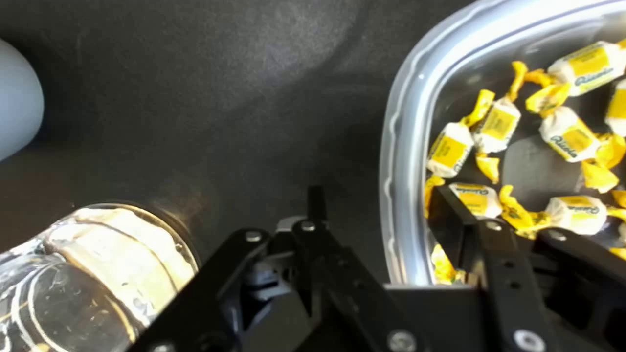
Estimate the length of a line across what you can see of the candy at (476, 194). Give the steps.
True span ≈ 2.0 cm
Endpoints: (466, 183), (496, 216)
Apparent span = √((496 − 466)² + (216 − 183)²) = 45 px
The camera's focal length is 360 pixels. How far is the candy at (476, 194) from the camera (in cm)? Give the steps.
Distance from the camera = focal length × true span ÷ apparent span = 360 × 2.0 ÷ 45 = 16.0 cm
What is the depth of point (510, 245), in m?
0.110
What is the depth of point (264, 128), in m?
0.184
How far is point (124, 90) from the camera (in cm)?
18.6
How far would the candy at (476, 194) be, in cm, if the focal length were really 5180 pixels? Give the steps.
Distance from the camera = focal length × true span ÷ apparent span = 5180 × 2.0 ÷ 45 = 230.2 cm
